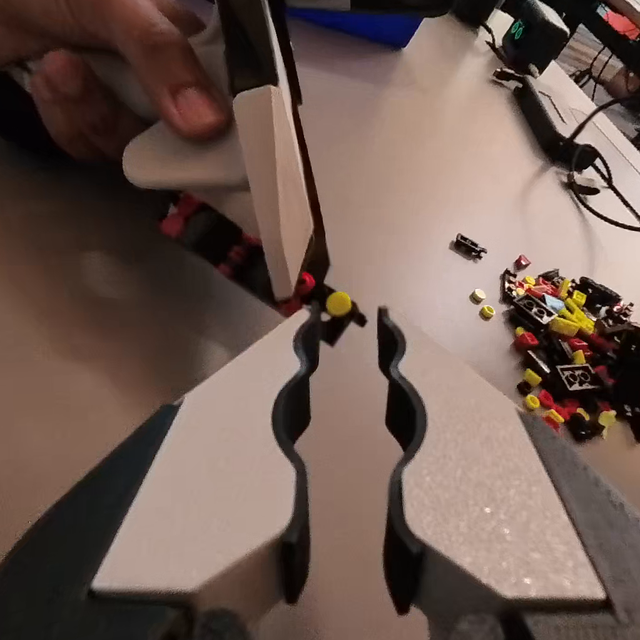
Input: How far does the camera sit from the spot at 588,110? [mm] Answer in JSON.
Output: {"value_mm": 683}
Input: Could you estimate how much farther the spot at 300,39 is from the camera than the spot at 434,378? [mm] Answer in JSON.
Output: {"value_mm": 325}
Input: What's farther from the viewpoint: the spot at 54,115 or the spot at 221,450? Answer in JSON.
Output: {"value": "spot at 54,115"}
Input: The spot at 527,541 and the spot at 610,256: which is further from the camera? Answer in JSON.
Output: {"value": "spot at 610,256"}
